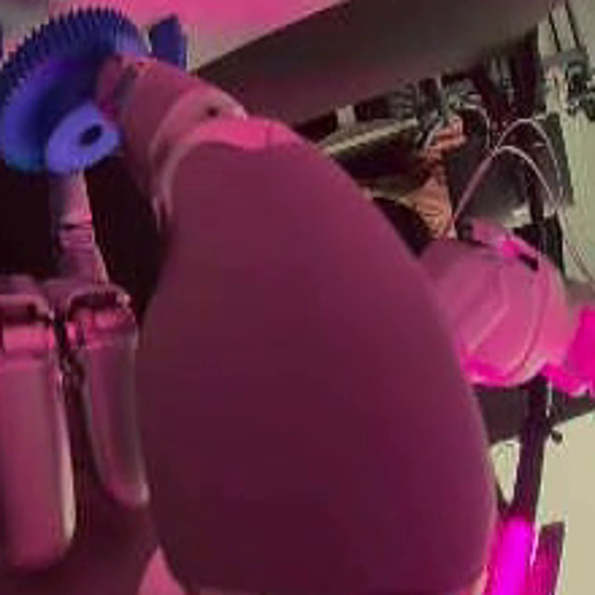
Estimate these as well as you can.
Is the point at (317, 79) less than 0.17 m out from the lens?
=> no
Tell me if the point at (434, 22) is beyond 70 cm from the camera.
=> no
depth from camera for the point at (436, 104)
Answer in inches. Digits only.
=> 47.9
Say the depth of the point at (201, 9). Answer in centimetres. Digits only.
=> 16.5
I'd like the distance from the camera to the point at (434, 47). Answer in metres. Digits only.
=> 0.383
